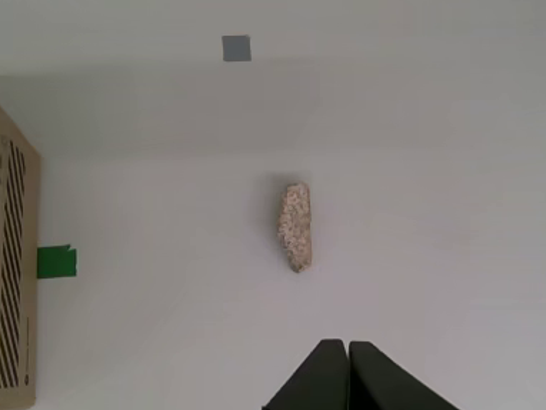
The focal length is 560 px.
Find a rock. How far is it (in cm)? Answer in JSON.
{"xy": [295, 237], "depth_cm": 44.6}
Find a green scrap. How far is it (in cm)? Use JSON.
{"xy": [56, 260], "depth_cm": 44.0}
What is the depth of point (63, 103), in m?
0.463
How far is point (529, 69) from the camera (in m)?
0.517
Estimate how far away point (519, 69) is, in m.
0.516
